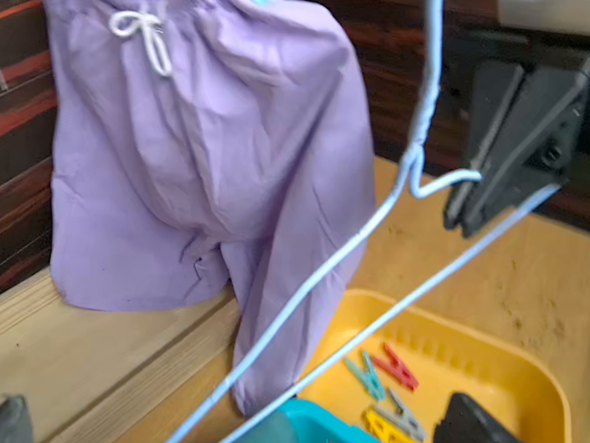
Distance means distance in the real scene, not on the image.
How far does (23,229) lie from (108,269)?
163mm

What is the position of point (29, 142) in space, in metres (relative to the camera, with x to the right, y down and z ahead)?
(-0.374, -0.102, 0.545)

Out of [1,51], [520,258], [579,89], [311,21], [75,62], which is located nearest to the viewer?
[579,89]

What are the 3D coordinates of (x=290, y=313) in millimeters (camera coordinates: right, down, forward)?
(-9, 82, 434)

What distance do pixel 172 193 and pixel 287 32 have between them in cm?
23.2

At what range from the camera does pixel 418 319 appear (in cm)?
52.1

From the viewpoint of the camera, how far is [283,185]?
15.90 inches

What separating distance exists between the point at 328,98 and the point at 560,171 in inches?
6.21

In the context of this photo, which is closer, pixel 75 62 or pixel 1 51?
pixel 75 62

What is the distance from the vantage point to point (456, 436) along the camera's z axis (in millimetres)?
87

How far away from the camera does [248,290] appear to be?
0.53m

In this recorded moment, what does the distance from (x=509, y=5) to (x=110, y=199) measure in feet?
1.67

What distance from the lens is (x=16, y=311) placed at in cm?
53.9

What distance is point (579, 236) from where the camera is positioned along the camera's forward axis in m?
0.69

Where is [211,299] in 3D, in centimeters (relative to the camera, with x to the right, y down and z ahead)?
(-11.9, 9.9, 59.6)

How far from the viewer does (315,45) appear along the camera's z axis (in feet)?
1.01

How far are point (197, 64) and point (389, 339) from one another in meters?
0.38

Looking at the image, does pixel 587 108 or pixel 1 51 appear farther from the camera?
pixel 1 51

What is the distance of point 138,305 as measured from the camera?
1.877ft

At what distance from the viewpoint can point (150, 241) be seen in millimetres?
596

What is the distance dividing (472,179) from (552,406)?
35.7 centimetres

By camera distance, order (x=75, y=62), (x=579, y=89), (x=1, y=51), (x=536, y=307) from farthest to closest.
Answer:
(x=536, y=307) → (x=1, y=51) → (x=75, y=62) → (x=579, y=89)

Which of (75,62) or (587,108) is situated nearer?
(587,108)
